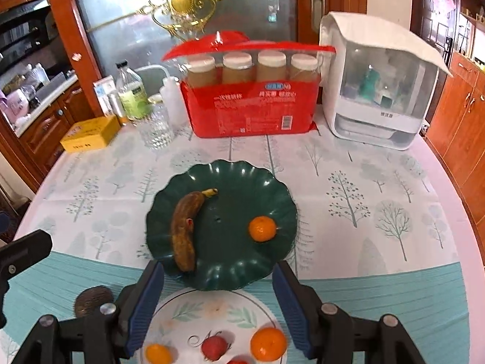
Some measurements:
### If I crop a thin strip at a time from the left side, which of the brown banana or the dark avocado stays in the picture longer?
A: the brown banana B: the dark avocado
A

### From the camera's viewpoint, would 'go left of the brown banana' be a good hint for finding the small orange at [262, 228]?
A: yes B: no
B

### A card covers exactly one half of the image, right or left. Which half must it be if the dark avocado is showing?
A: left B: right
B

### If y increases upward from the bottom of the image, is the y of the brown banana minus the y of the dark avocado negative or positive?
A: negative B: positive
B

